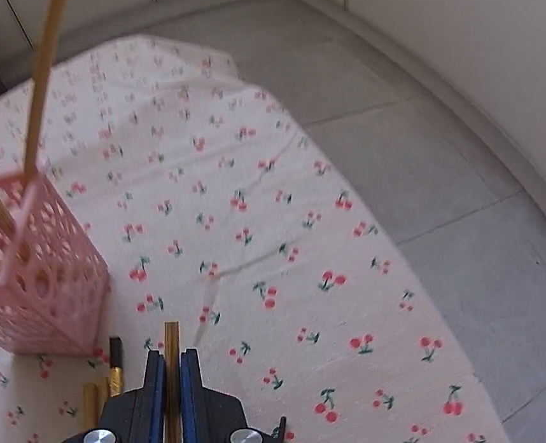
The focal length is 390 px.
sensor-to-surface at <27, 391> distance	0.20 meters
the surface at <255, 271> observed depth	0.25 meters
the surface at <440, 333> / the surface at <323, 405> distance	0.08 meters
range to the surface at <121, 37>	1.08 meters
true distance the surface at <121, 37> to the surface at <271, 105>	0.98 meters
